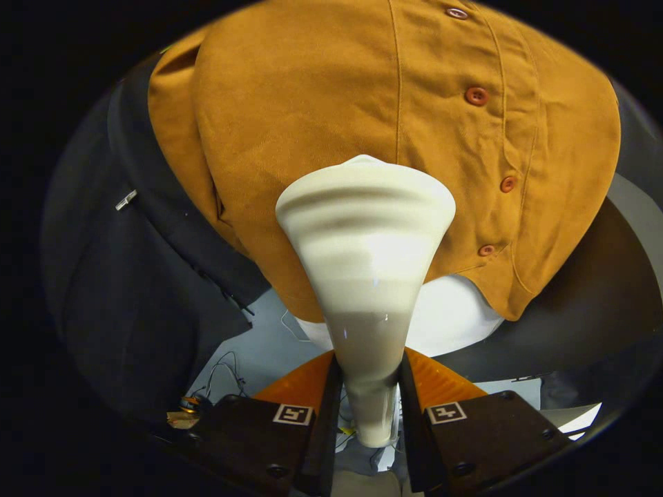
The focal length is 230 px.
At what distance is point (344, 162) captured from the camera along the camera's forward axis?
0.115 meters

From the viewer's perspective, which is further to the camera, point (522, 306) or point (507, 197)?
point (522, 306)

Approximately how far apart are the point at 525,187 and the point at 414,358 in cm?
15.1

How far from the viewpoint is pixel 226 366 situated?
2.445 ft

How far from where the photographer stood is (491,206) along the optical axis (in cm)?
11.9

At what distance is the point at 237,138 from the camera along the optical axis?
4.44 inches

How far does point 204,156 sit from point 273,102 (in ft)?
0.235

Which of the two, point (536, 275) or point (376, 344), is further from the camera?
point (536, 275)

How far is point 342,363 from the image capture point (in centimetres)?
11.2

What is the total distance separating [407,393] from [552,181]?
0.183 metres

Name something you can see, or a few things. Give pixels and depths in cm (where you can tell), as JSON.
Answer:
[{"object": "cream garment steamer", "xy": [365, 262], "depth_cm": 10.3}, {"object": "white form", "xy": [455, 314], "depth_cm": 20.7}, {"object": "small metal clip", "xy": [126, 200]}, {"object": "dark garment", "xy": [130, 276]}, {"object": "mustard-orange shirt", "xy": [310, 103], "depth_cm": 9.7}]

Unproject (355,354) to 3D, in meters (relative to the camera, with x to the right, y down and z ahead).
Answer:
(0.011, 0.063, 0.106)

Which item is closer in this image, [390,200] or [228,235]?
[390,200]

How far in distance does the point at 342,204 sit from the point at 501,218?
0.115m

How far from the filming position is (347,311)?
0.352 feet

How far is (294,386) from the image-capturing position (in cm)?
9.0

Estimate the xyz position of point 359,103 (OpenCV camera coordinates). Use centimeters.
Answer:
(1.0, -8.5, 9.2)

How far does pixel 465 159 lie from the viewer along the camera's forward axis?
4.05 inches
